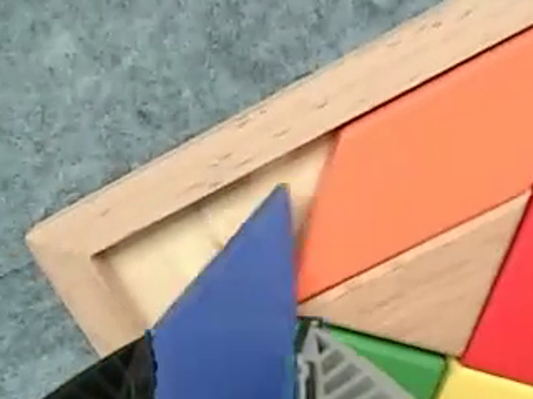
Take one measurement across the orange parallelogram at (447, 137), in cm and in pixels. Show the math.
Real size ≈ 2.6 cm
Edge pixels: (421, 86), (485, 212)
Size in the image = √((485 − 421)² + (212 − 86)²) = 141 px
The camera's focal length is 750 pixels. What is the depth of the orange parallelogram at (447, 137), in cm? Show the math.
Distance from the camera = focal length × real size ÷ size in the image = 750 × 2.6 ÷ 141 = 13.8 cm
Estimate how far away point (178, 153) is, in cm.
13.6
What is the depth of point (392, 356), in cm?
14.4
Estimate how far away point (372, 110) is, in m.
0.132
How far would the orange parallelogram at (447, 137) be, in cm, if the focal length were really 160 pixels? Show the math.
Distance from the camera = focal length × real size ÷ size in the image = 160 × 2.6 ÷ 141 = 3.0 cm
